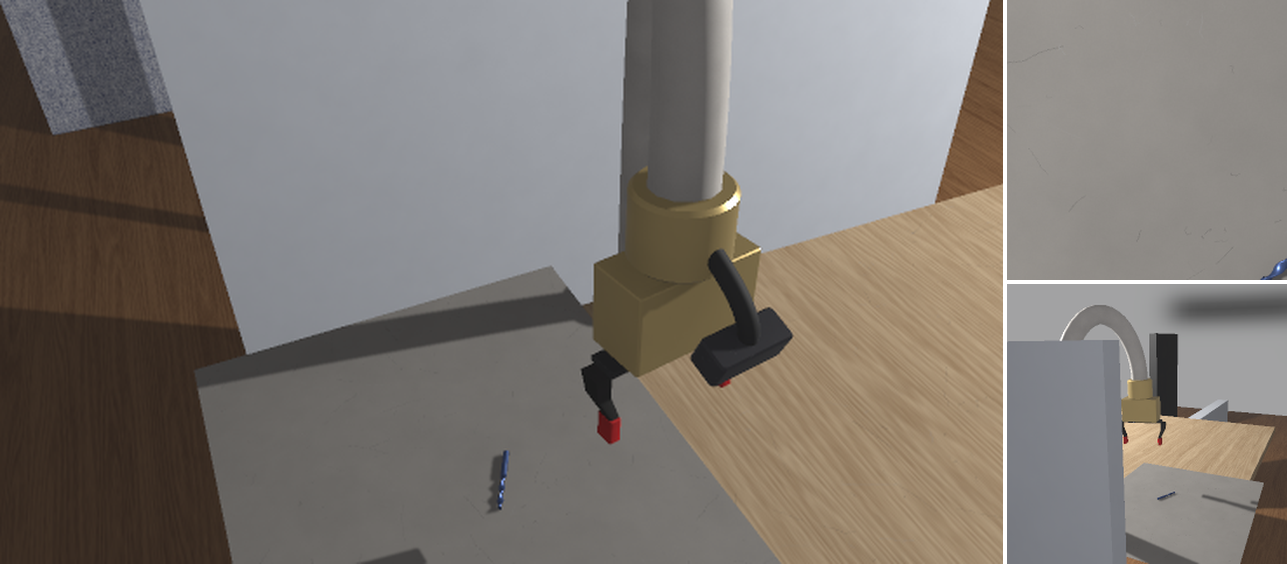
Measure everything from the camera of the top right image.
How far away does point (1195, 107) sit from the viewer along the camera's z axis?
0.693 feet

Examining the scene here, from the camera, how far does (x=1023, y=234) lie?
224 millimetres

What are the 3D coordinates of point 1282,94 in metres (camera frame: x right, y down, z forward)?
(0.061, -0.020, 0.214)

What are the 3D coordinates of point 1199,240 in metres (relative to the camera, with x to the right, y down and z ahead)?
(0.027, 0.052, 0.236)

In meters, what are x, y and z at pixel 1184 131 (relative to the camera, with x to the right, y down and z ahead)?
(0.017, -0.004, 0.215)

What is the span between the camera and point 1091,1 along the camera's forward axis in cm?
19.1

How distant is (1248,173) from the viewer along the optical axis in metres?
0.226

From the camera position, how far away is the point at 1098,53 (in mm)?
198

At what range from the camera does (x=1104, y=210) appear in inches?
8.82

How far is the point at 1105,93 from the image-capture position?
0.670ft

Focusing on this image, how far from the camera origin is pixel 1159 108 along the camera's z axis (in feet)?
0.688

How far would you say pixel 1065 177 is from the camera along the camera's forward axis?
0.216 meters
